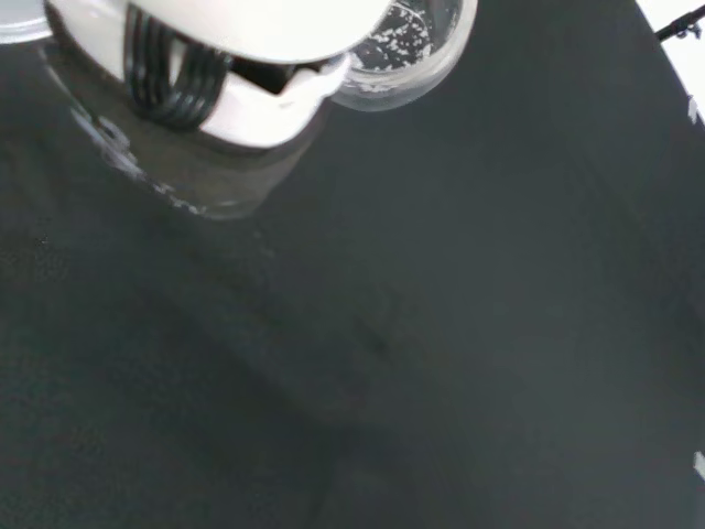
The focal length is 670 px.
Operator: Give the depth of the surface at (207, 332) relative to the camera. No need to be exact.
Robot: roughly 34 cm
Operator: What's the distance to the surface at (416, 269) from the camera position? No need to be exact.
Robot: roughly 46 cm
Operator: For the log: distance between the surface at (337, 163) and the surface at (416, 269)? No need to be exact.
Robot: roughly 9 cm
